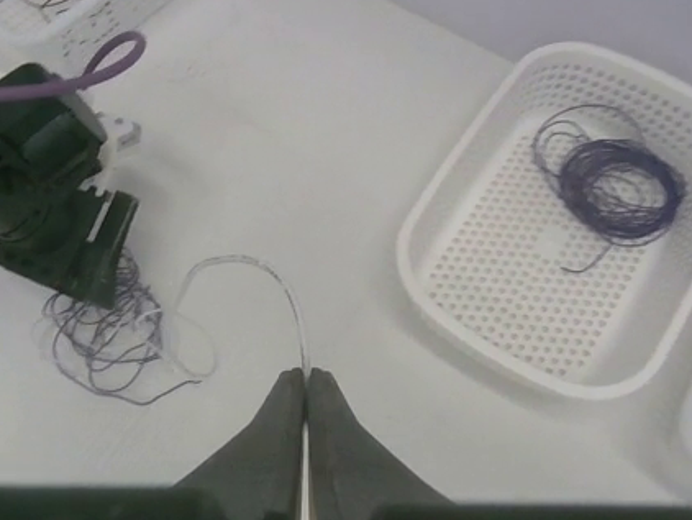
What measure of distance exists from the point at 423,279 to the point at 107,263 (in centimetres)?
29.9

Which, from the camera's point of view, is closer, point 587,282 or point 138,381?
point 138,381

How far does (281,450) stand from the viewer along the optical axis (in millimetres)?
91

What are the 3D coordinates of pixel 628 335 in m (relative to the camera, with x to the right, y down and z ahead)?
(0.266, 0.072, 0.614)

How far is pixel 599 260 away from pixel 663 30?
228 millimetres

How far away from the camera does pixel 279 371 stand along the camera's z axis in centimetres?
58.9

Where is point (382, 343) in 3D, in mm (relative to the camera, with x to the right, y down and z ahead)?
(34, 80, 608)

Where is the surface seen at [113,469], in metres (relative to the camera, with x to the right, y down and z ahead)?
(-0.204, 0.184, 0.537)

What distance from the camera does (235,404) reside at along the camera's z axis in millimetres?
574

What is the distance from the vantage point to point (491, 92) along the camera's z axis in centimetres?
76.1

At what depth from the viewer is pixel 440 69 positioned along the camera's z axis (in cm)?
77.4

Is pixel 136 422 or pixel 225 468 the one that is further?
pixel 136 422

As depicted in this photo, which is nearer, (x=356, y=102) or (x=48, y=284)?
(x=48, y=284)

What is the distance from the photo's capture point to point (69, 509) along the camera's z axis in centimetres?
3.2

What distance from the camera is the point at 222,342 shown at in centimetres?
59.9

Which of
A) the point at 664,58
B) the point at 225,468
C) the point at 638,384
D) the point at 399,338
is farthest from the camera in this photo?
the point at 664,58

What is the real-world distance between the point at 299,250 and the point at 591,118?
1.155 feet

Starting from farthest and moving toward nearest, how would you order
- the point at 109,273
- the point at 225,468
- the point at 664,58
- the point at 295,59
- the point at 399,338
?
the point at 295,59 → the point at 664,58 → the point at 399,338 → the point at 109,273 → the point at 225,468

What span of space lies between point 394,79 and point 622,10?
0.788 feet

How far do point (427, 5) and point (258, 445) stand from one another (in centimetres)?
78.4

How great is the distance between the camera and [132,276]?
624mm

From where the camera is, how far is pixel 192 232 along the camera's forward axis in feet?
2.145

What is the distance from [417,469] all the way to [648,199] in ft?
1.246
